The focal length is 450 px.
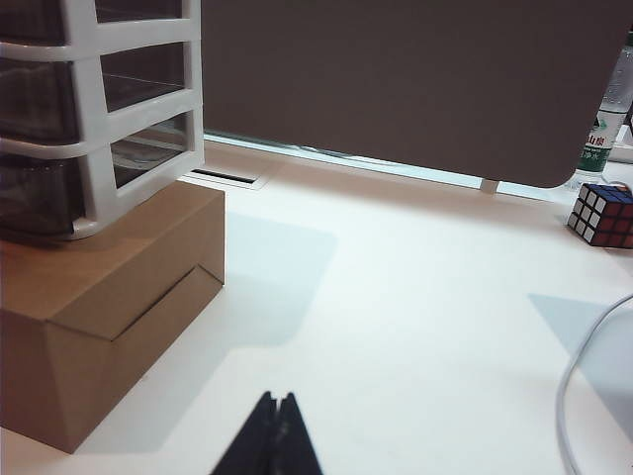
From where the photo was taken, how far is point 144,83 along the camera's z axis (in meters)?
0.301

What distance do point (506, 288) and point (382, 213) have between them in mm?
176

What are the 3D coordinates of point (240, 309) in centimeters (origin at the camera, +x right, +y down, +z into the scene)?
(-6.6, 5.9, 36.5)

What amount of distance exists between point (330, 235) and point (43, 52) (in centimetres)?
32.8

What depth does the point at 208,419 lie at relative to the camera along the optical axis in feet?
0.892

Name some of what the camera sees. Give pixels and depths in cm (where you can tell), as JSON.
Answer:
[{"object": "bottle", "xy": [605, 129], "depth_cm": 68.6}, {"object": "box", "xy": [99, 297], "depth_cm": 23.4}, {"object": "white cable", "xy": [569, 374]}]

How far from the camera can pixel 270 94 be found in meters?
0.656

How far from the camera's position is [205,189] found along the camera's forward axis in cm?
34.3

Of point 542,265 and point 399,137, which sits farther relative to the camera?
point 399,137

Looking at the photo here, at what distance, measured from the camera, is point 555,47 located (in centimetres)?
53.4

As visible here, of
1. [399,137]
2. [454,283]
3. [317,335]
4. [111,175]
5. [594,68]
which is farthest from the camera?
[399,137]

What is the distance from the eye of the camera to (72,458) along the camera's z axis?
0.241 metres

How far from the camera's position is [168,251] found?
288 mm

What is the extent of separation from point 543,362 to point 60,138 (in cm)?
35.9

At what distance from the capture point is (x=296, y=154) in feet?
2.308

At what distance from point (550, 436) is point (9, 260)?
0.336 m

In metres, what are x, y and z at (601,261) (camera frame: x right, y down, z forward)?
(0.313, 0.029, 0.507)

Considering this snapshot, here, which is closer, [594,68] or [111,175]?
[111,175]
